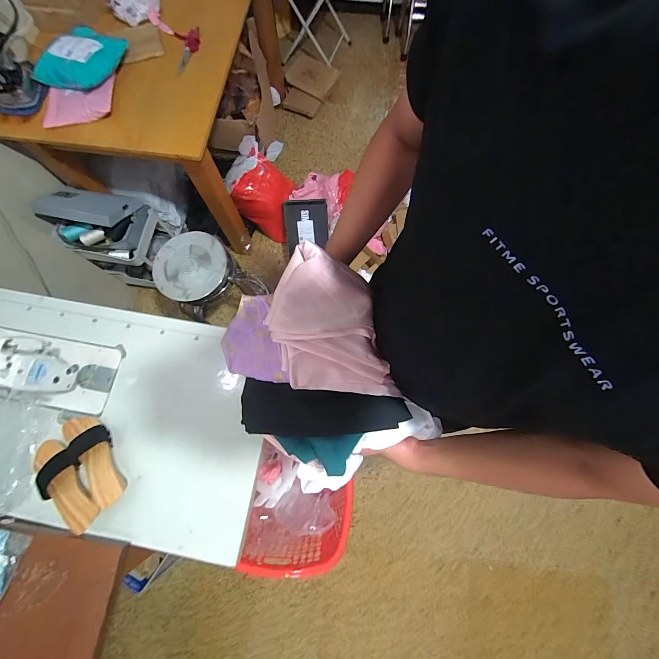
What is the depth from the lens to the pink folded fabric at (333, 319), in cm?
49.1
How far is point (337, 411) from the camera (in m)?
0.470
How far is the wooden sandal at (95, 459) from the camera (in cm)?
74.6
